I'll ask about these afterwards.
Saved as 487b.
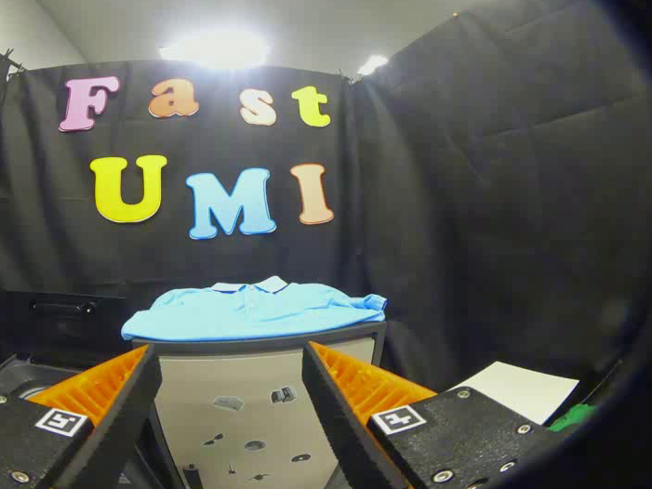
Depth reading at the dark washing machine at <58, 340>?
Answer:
49.5 centimetres.
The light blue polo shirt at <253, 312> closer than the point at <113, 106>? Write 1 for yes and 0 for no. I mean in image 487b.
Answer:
1
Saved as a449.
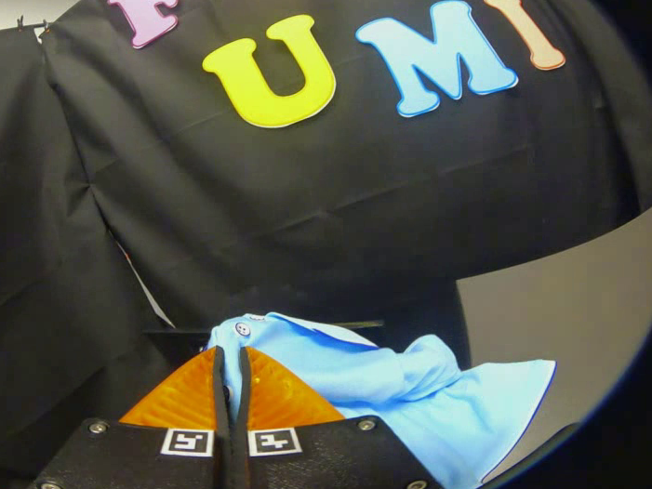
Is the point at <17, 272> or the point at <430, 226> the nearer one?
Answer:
The point at <17, 272>.
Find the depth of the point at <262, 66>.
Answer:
67.4 centimetres.
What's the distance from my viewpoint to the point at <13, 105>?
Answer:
44.8 centimetres.
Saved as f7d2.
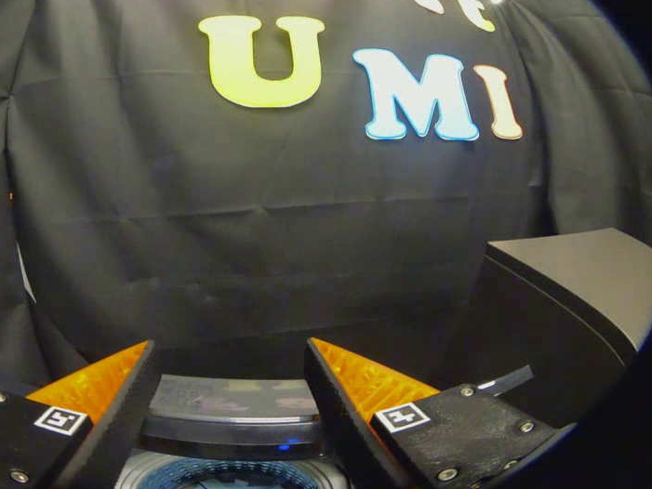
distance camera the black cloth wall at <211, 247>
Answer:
68.9 centimetres.
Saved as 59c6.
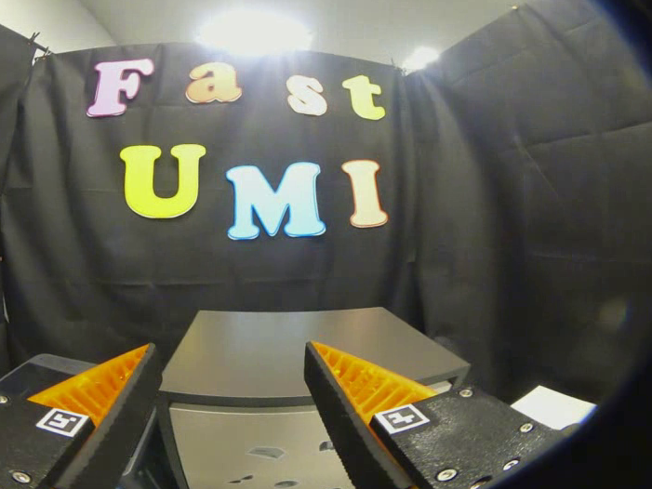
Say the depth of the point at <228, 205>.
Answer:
108.7 centimetres.
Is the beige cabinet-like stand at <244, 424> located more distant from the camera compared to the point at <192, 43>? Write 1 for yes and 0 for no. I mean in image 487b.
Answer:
0
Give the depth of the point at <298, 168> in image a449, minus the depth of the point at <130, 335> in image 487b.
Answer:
42.0 centimetres.
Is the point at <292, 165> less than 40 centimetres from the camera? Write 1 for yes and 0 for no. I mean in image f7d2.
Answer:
0
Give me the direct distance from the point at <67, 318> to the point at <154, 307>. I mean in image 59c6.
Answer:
35.0 centimetres.
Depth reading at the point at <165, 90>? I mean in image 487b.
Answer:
112.0 centimetres.
